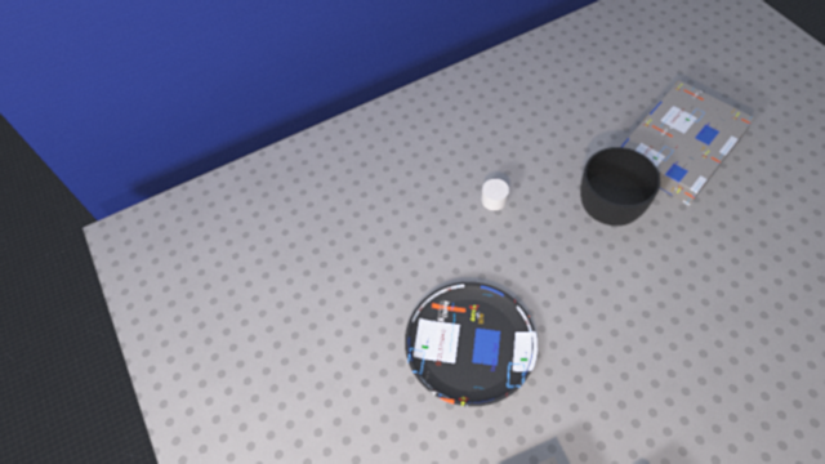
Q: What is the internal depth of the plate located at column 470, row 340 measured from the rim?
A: Approximately 0.009 m
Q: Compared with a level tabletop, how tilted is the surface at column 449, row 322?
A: Approximately 0 deg
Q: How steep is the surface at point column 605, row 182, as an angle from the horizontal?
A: Approximately 0 deg
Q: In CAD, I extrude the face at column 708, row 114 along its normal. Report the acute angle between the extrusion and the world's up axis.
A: Approximately 0 deg
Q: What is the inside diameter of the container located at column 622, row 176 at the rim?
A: Approximately 0.088 m
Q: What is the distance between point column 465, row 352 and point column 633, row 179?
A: Approximately 0.333 m
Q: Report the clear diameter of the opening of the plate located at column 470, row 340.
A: Approximately 0.144 m
